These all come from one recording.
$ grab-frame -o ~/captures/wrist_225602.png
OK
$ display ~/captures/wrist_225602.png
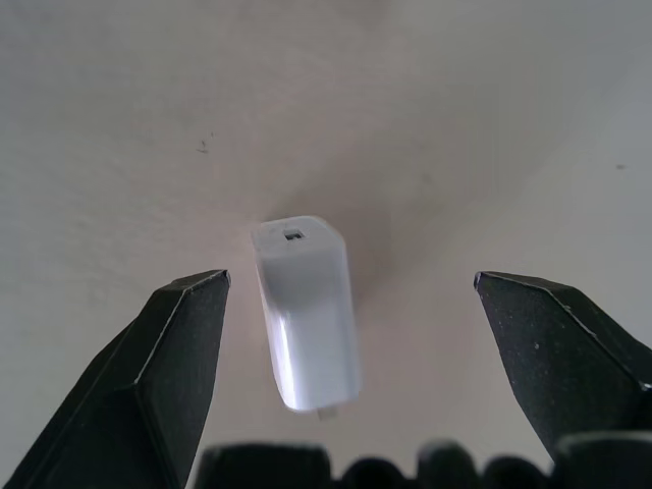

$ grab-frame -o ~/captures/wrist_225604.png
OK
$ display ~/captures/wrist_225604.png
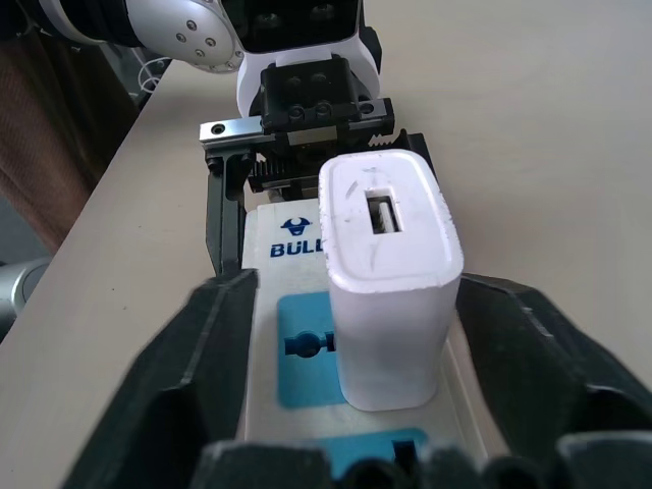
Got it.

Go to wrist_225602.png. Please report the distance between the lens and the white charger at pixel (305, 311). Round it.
Roughly 10 centimeters from the viewpoint.
